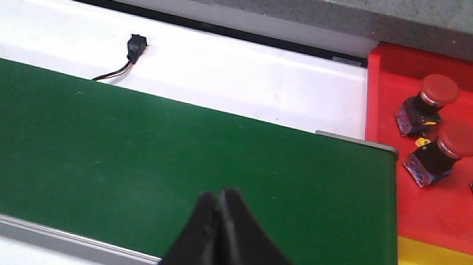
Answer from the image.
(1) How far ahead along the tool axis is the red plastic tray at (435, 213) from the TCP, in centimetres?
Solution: 23.2 cm
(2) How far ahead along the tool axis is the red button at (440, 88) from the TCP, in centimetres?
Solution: 27.8 cm
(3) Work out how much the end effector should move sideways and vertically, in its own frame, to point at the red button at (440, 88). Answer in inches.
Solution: 8.8 in right, 1.7 in down
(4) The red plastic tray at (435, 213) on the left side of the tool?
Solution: No
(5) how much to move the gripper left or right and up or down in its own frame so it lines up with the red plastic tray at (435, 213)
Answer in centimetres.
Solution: 21.7 cm right, 15.9 cm down
